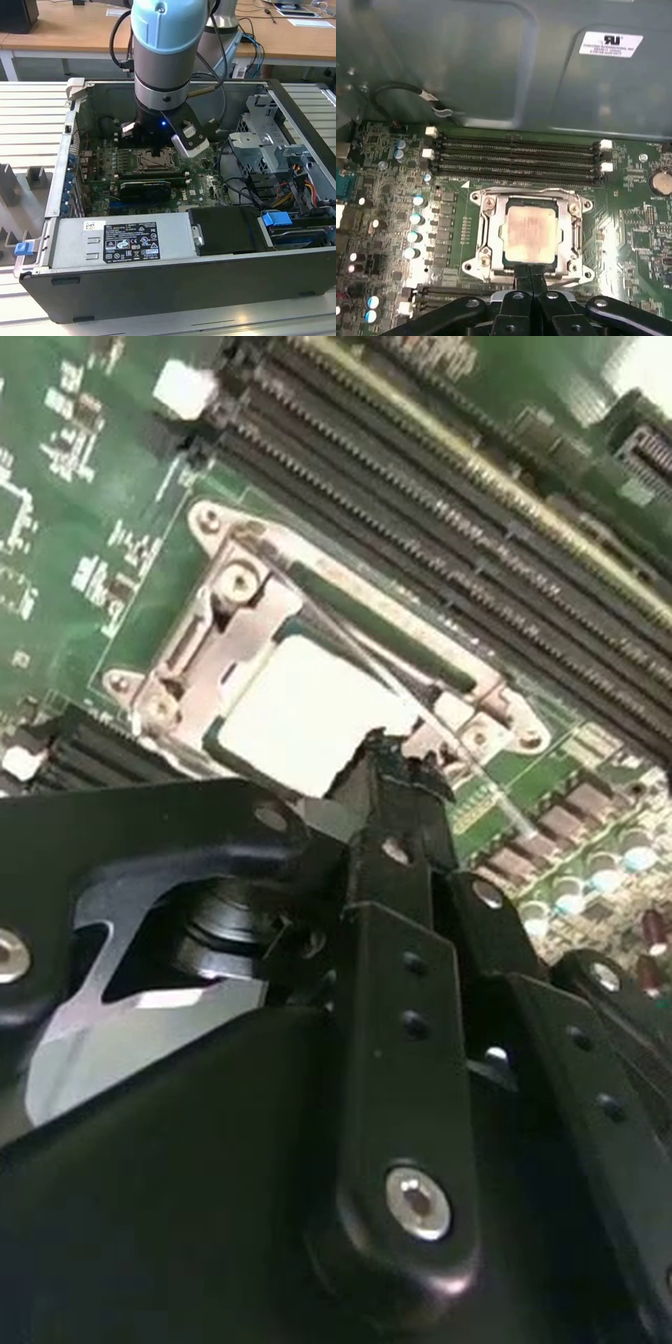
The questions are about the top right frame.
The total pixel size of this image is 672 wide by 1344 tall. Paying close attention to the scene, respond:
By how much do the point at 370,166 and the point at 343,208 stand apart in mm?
50

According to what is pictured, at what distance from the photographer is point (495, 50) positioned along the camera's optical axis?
16.3 cm

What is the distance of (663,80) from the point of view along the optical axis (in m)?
0.171

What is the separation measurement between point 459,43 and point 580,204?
15.0cm

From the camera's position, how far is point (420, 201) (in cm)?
22.2

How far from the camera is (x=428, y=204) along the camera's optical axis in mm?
229

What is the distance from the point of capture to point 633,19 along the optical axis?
0.428ft

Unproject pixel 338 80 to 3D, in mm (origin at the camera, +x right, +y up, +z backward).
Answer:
(-106, 56, -179)

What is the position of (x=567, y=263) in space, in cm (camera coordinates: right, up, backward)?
(4.9, -7.3, -21.1)

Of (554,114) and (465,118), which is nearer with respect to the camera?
(554,114)

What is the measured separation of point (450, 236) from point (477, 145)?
8.0 cm

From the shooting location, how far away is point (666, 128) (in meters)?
0.230

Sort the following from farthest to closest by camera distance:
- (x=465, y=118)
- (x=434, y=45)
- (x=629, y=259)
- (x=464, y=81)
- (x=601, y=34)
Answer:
1. (x=465, y=118)
2. (x=629, y=259)
3. (x=464, y=81)
4. (x=434, y=45)
5. (x=601, y=34)

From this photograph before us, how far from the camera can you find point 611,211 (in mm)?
230

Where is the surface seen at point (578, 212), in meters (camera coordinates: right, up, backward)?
(0.061, -0.036, -0.224)

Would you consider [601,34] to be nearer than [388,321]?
Yes

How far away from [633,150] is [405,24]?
0.205 m

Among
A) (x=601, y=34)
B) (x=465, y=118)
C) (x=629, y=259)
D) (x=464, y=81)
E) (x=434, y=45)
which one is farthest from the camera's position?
(x=465, y=118)

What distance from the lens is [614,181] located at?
0.238 metres

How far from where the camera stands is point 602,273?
21.5cm

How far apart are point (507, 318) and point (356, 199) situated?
185 mm

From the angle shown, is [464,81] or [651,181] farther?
[651,181]

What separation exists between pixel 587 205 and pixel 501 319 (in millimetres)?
158
